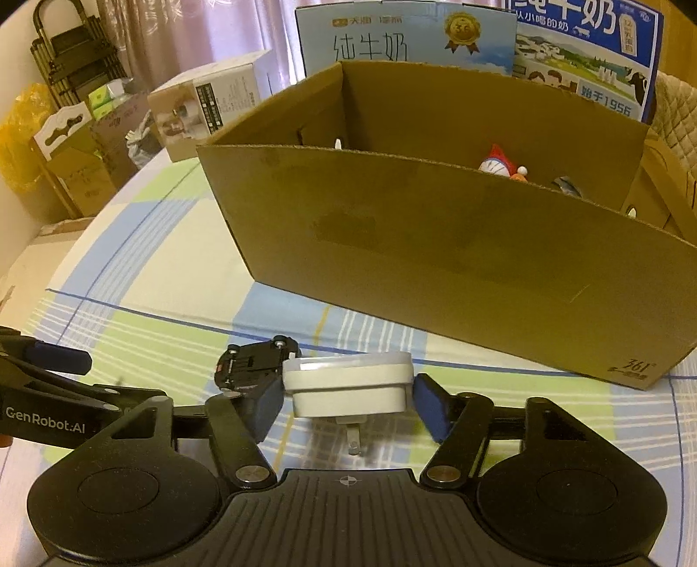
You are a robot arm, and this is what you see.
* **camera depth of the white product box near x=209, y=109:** 385 mm
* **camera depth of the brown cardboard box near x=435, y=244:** 154 mm
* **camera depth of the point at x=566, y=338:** 164 mm
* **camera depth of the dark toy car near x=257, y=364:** 199 mm
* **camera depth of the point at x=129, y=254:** 319 mm
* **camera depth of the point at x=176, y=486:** 48 mm
